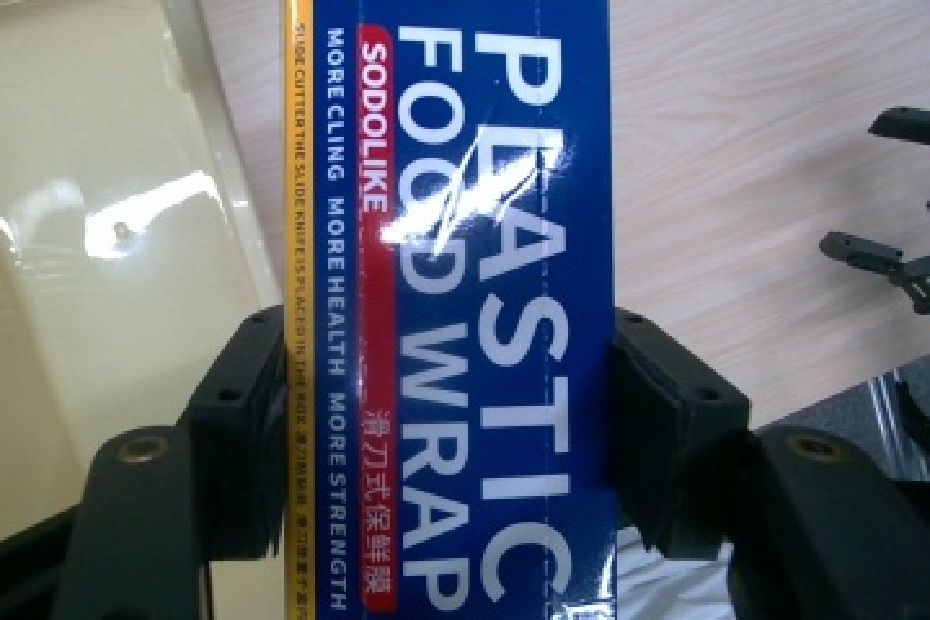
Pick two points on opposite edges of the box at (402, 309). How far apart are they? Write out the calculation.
Physical span ≈ 5.2 cm
Edge pixels: (288, 310), (611, 308)
Span in pixels = √((611 − 288)² + (310 − 308)²) = 323 px
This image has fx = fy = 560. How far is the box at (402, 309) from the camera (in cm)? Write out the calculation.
Distance = focal length × physical span ÷ span in pixels = 560 × 5.2 ÷ 323 = 9.0 cm
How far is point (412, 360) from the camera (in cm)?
8.7
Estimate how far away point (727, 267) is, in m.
0.427
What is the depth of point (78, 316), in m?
0.343
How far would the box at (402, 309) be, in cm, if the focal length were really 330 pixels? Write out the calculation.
Distance = focal length × physical span ÷ span in pixels = 330 × 5.2 ÷ 323 = 5.3 cm
